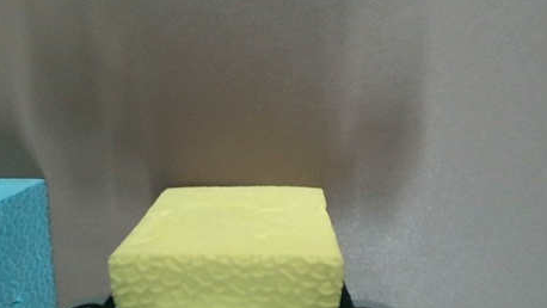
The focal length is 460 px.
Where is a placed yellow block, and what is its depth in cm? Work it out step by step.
Position in the image: (228, 272)
Edges: (112, 291), (339, 291)
Span in the image = 339 - 112 = 227 px
True span: about 5.7 cm
Depth = focal length * true span / span in the image = 460 * 5.7 / 227 = 11.6 cm
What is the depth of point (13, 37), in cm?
17.5
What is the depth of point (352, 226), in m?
0.17
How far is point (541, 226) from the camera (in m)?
0.17
